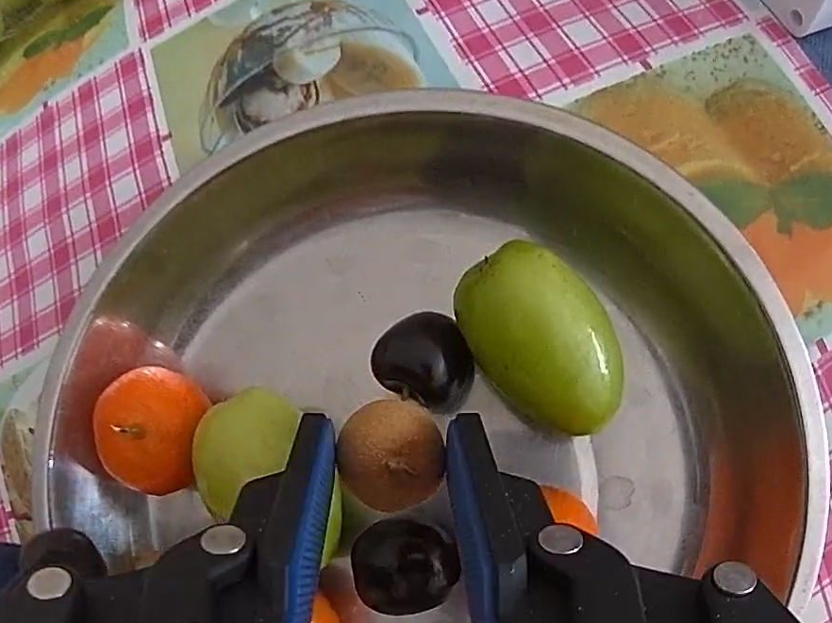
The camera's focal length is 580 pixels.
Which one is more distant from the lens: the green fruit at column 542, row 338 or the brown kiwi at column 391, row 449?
The green fruit

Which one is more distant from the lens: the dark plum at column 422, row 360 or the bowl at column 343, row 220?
The bowl

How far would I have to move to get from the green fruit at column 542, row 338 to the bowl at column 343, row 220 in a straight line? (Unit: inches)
About 3 inches

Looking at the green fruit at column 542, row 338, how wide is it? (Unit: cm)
About 4 centimetres

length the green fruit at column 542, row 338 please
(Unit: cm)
About 5 centimetres

